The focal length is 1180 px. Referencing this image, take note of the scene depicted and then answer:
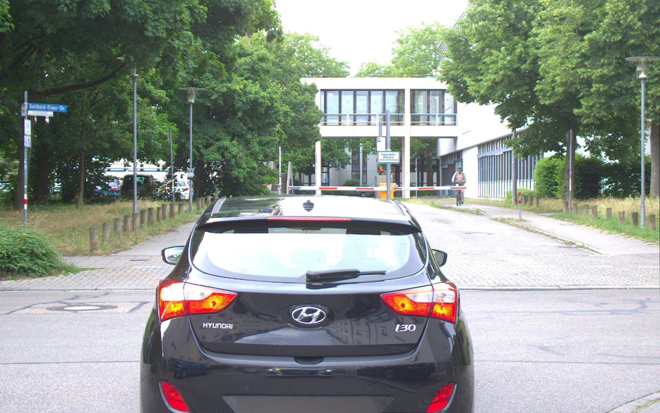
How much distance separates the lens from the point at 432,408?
228 inches

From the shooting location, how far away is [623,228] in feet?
99.2

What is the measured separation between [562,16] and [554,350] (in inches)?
1204

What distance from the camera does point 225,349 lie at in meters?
5.70

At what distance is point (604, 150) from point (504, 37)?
29.0 feet

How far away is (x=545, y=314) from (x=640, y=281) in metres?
5.26

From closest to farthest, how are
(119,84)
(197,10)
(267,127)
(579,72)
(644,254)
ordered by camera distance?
(644,254), (197,10), (119,84), (579,72), (267,127)

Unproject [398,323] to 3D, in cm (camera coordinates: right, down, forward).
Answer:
(35, 59, 576)

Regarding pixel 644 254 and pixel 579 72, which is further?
pixel 579 72

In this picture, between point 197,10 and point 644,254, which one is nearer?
point 644,254

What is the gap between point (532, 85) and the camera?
139ft

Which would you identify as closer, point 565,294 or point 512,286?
point 565,294

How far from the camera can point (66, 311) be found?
47.3ft

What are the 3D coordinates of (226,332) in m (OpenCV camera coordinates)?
(-0.50, 0.64, 5.81)

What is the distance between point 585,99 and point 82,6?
24414mm

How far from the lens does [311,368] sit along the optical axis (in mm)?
5713

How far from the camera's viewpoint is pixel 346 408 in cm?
569

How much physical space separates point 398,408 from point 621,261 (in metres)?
17.1

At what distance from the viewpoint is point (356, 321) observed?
5.77 meters

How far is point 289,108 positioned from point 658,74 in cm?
2040

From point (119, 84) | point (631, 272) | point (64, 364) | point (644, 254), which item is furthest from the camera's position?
point (119, 84)

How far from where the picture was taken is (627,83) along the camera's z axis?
120 ft

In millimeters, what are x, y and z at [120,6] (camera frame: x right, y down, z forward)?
(-4095, -3834, 23238)
